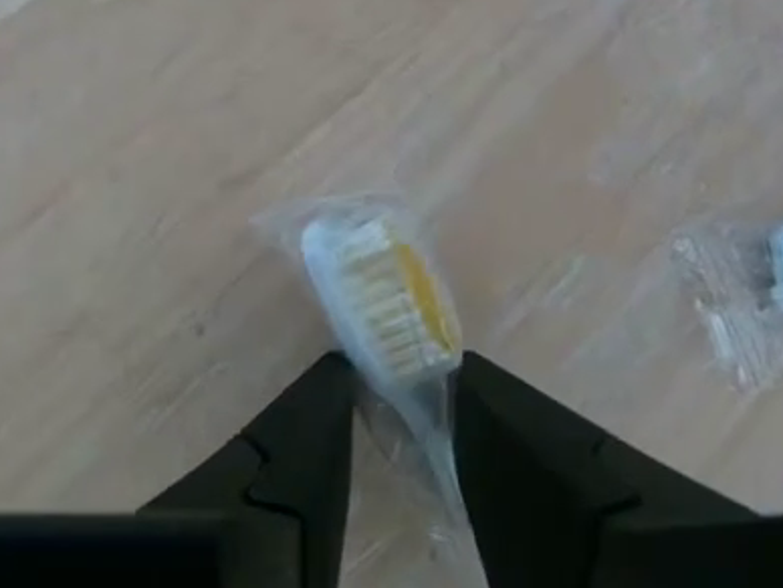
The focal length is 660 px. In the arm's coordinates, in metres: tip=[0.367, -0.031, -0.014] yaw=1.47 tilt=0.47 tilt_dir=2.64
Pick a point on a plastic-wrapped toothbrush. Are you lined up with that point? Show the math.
Plastic-wrapped toothbrush: at (378, 294)
Going straight down, the gripper lands at: (394, 373)
Error right in the image ≈ -0.006 m
Error up in the image ≈ 0.012 m
Image right, in the arm's axes = (cos(yaw), sin(yaw)) = (cos(1.47), sin(1.47)) = (0.101, 0.995)
Image up, in the arm's axes = (-sin(yaw), cos(yaw)) = (-0.995, 0.101)
Move = error right * image right + error up * image up = -0.006 * (0.101, 0.995) + 0.012 * (-0.995, 0.101) = (-0.013, -0.005) m
Target = tip + move = (0.367, -0.031) + (-0.013, -0.005) = (0.354, -0.036) m
Distance to move = sqrt((-0.013)^2 + (-0.005)^2) = 0.014 m
Lined up (within 0.02 m)? 0.014 < 0.02, so yes
